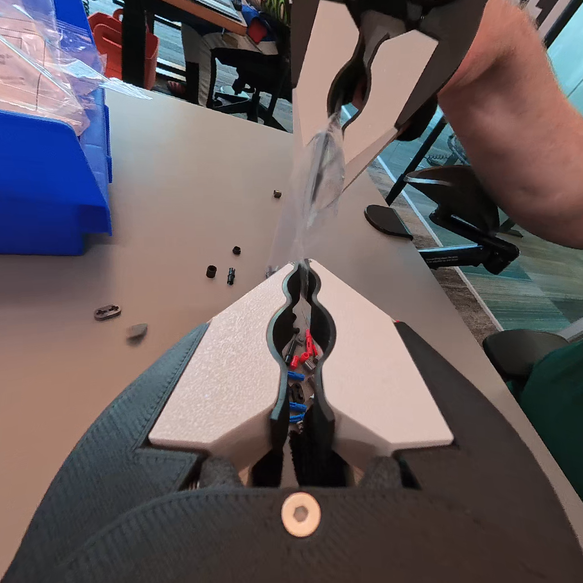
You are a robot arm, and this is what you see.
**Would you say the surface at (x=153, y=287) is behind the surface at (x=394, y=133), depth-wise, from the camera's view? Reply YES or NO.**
YES

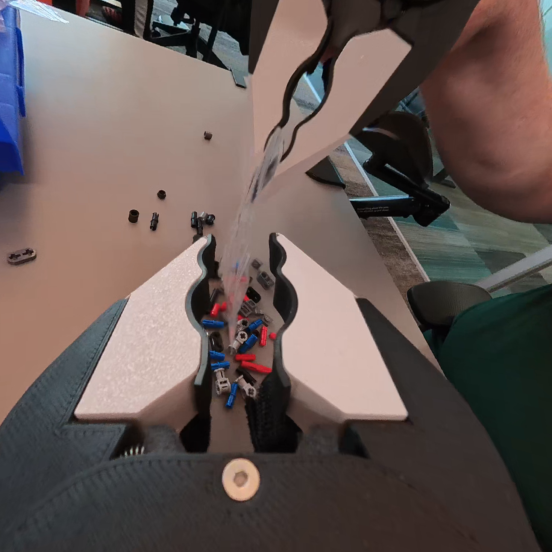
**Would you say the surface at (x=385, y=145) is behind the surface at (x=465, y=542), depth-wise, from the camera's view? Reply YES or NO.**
YES

